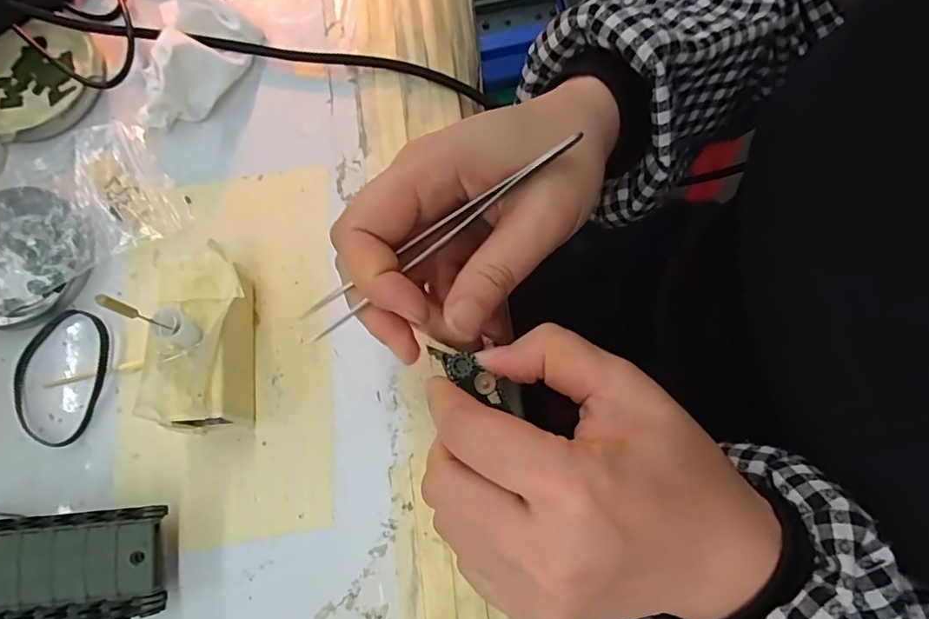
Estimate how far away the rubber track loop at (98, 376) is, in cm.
26.6
